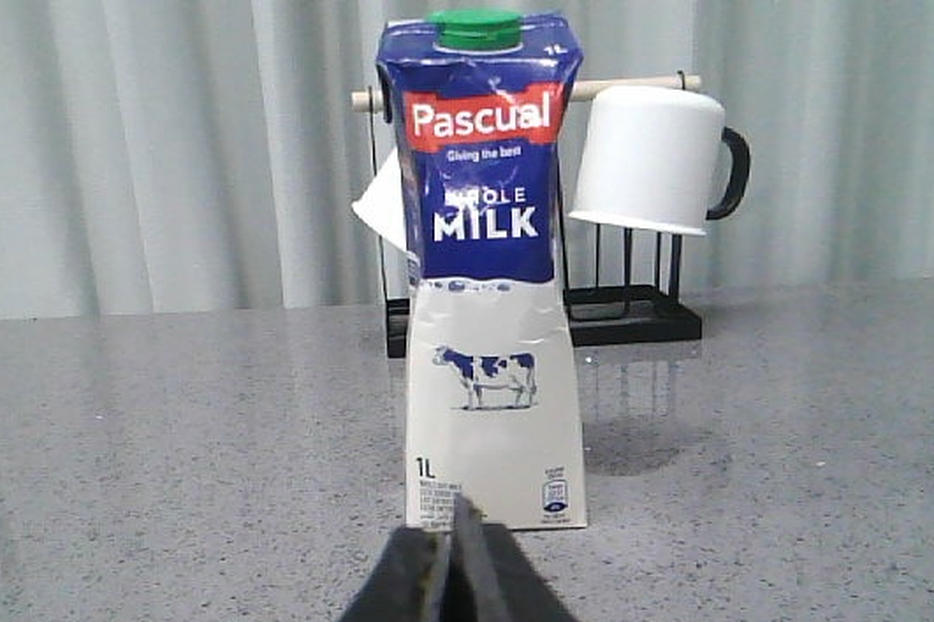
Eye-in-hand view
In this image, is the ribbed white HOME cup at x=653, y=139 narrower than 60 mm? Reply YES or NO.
NO.

